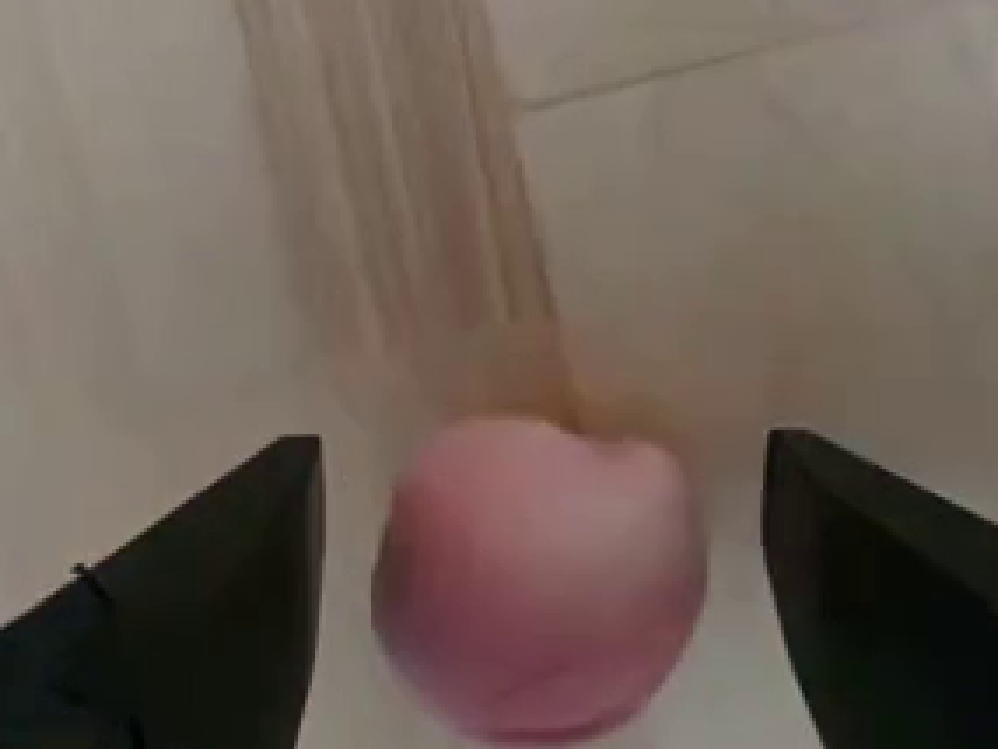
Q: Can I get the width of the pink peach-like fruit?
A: 2.9cm
